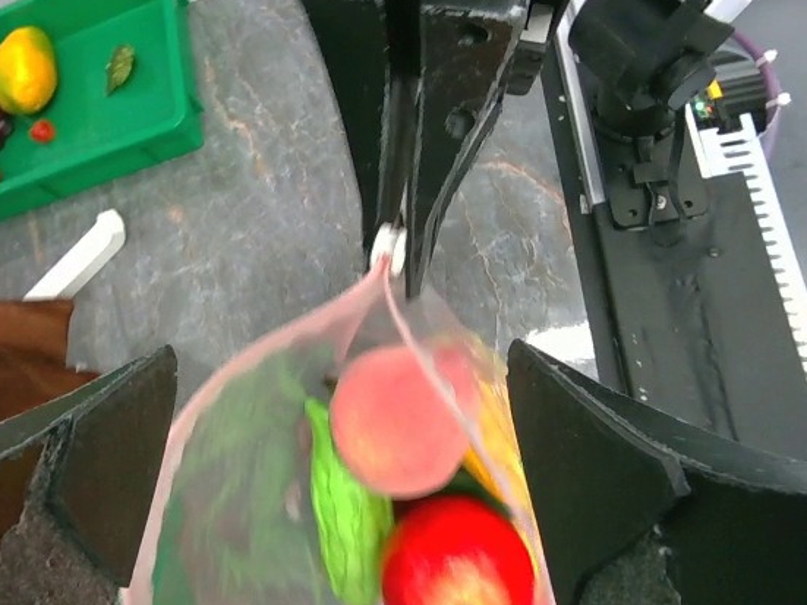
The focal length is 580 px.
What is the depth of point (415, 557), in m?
0.284
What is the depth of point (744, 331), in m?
0.412
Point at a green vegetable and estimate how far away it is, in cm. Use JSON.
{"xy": [353, 516], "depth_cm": 31.6}
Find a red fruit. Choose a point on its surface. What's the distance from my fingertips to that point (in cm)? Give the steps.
Where the fingertips would meet: at (340, 360), depth ≈ 14.9 cm
Red fruit: at (457, 579), depth ≈ 27.1 cm
Ahead = object depth − fingertip depth = 27.1 − 14.9 = 12.2 cm
Right of the fingertips ≈ 5.4 cm
Down from the fingertips ≈ 12.0 cm
Straight-line distance = √(ahead² + right² + down²) = √(12.2² + 5.4² + 12.0²) = 17.9 cm
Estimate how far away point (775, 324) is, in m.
0.408
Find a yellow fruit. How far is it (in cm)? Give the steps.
Location: (21, 73)
Edges: (22, 28), (22, 113)
Span in the image = 113 − 28 = 85 px
Physical span ≈ 9.7 cm
Distance from the camera = focal length × physical span ÷ span in the image = 580 × 9.7 ÷ 85 = 66.2 cm
